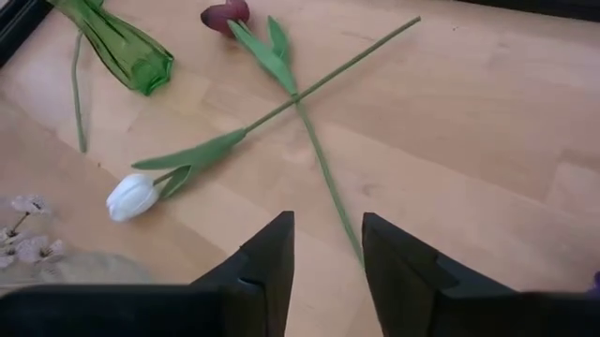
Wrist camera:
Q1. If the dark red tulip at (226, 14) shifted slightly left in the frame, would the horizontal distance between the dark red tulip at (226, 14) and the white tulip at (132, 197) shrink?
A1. Yes.

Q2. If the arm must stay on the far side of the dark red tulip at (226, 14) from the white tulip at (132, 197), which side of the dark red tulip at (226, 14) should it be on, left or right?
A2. Right.

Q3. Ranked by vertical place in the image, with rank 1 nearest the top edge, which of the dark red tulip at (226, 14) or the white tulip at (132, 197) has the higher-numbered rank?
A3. The white tulip.

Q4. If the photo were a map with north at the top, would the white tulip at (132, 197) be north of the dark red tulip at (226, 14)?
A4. No.

